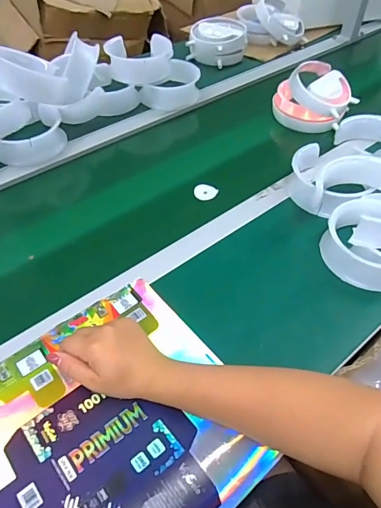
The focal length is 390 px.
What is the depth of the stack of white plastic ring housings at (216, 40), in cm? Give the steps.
Opposite edges: (185, 42), (247, 42)
True size ≈ 16.2 cm
Size in pixels = 247 - 185 = 62 px
Depth = focal length × true size / size in pixels = 390 × 16.2 / 62 = 101.9 cm
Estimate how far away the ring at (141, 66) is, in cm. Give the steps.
Opposite edges: (104, 51), (173, 51)
True size ≈ 16.1 cm
Size in pixels = 173 - 104 = 69 px
Depth = focal length × true size / size in pixels = 390 × 16.1 / 69 = 91.0 cm
